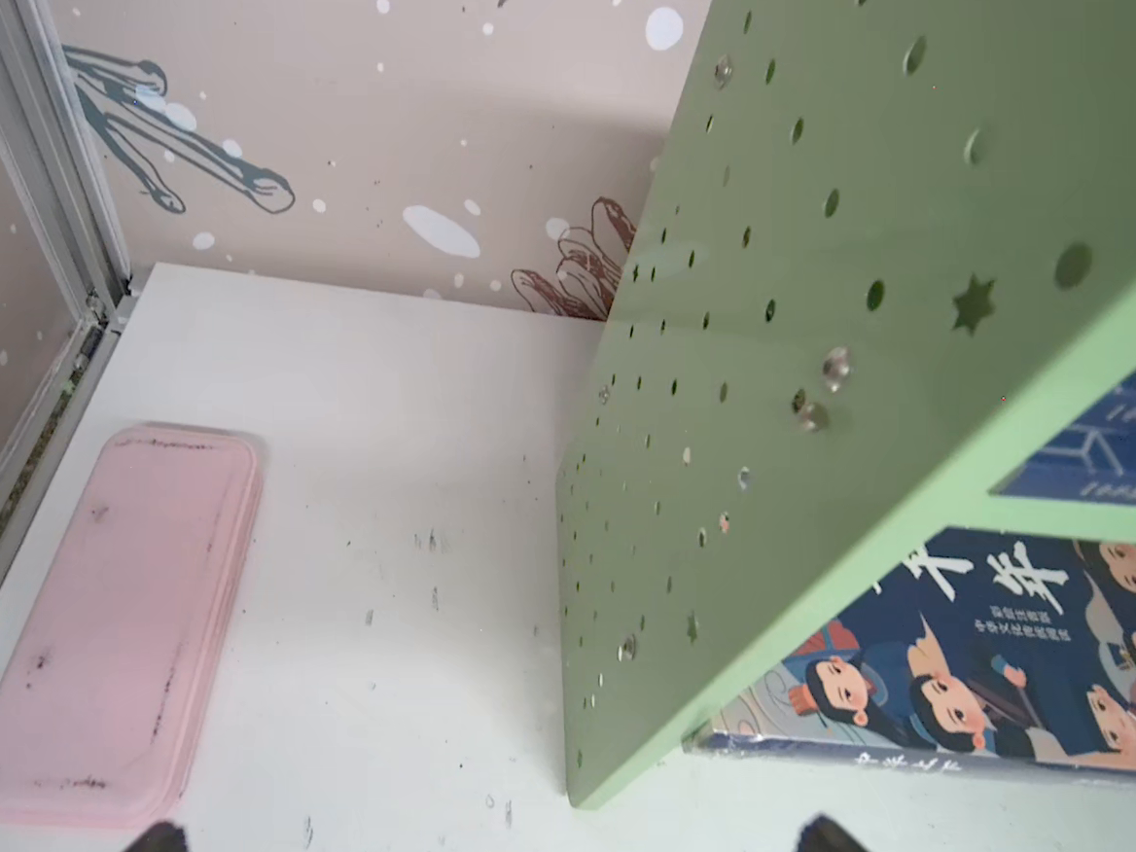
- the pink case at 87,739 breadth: 9.5 cm
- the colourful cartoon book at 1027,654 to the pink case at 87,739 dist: 39.4 cm
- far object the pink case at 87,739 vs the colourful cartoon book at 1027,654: the pink case
